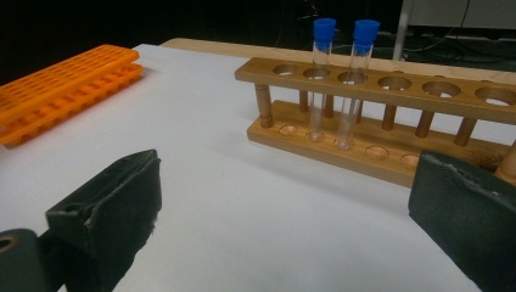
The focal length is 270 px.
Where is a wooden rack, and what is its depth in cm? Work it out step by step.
Pixel: (391, 142)
Opposite edges: (369, 174), (379, 71)
Span in the image = sqrt((379 - 369)**2 + (174 - 71)**2) = 103 px
Physical span ~ 8.9 cm
Distance from the camera = focal length * physical span / span in the image = 270 * 8.9 / 103 = 23.3 cm
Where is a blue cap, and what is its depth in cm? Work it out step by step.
Pixel: (366, 27)
Opposite edges: (362, 44), (368, 20)
Span in the image = sqrt((368 - 362)**2 + (44 - 20)**2) = 25 px
Physical span ~ 1.7 cm
Distance from the camera = focal length * physical span / span in the image = 270 * 1.7 / 25 = 18.4 cm
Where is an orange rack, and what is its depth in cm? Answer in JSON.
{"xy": [50, 94], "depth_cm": 38.0}
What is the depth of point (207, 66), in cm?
48.2
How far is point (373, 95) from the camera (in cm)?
19.1
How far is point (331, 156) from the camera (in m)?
0.25
